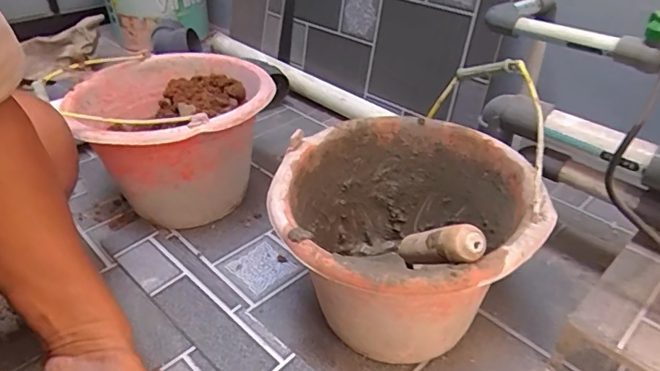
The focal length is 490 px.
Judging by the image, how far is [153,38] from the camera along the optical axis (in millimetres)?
1296

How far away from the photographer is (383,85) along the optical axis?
114.6 centimetres

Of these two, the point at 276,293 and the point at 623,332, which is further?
the point at 276,293

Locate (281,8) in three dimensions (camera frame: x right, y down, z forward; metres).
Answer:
(-0.114, -0.412, 1.137)

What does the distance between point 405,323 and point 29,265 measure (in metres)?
0.333

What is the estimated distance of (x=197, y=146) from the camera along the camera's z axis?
65.0 centimetres

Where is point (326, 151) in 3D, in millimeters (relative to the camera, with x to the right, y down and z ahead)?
(-4, -41, 594)

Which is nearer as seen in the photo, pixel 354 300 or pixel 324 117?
pixel 354 300

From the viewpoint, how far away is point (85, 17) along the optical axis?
4.085ft

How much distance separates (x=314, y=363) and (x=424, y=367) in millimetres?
124

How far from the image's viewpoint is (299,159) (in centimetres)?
54.9

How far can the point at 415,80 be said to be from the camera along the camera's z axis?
104.4 cm

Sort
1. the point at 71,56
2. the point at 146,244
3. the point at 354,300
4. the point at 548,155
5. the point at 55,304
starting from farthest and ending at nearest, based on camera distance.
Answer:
1. the point at 71,56
2. the point at 146,244
3. the point at 548,155
4. the point at 354,300
5. the point at 55,304

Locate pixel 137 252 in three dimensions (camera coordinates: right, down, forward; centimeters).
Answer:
(-27.0, 9.4, 68.6)

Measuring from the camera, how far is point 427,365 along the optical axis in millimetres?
552

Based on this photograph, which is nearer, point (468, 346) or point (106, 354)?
point (106, 354)

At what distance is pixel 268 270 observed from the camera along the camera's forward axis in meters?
0.677

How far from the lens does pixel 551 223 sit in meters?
0.461

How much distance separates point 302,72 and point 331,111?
118mm

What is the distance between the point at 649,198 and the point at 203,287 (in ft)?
1.825

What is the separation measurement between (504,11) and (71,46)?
1.042 meters

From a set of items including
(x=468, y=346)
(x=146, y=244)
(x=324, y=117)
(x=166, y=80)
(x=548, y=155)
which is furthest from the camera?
(x=324, y=117)

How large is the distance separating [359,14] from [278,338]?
2.179 ft
